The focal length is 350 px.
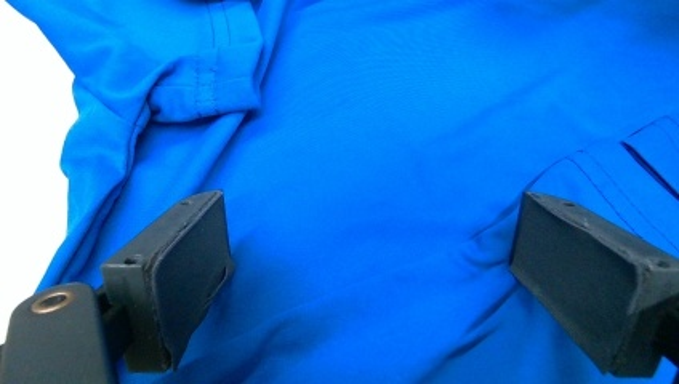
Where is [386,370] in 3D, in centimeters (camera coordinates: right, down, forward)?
(1.2, 4.7, 9.2)

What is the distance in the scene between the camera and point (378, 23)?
15.5cm

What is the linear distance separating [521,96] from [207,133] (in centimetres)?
12.2

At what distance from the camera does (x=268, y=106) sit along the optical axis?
0.133 metres

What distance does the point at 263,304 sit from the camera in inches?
3.86

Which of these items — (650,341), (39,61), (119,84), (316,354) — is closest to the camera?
(650,341)

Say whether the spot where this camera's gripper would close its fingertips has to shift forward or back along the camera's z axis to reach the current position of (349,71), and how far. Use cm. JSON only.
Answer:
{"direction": "forward", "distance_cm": 2.8}

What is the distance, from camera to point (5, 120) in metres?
0.133

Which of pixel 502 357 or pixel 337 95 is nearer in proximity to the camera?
pixel 502 357

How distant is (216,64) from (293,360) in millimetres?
102

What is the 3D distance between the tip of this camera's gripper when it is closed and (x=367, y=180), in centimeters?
1.2

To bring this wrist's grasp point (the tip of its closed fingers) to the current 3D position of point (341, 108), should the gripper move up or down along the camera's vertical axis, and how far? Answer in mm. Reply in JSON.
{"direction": "up", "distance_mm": 39}

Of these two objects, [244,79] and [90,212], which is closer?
[90,212]

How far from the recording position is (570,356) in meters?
0.094

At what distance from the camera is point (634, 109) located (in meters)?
0.143

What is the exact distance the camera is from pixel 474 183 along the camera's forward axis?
11.9 cm

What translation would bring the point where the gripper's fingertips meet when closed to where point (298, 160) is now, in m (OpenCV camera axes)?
(-0.024, -0.018, 0.005)

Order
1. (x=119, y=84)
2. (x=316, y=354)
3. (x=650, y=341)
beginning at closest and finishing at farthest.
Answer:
1. (x=650, y=341)
2. (x=316, y=354)
3. (x=119, y=84)

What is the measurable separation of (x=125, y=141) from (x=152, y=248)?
5.9 centimetres

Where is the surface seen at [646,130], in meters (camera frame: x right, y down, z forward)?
(0.123, -0.025, 0.138)

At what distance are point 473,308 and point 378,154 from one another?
0.057 metres

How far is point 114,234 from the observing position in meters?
0.101

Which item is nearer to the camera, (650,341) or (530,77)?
(650,341)

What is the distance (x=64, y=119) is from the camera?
0.133 m

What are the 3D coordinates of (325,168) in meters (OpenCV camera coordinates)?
(-0.005, -0.008, 0.118)

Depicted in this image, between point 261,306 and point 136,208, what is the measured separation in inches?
1.93
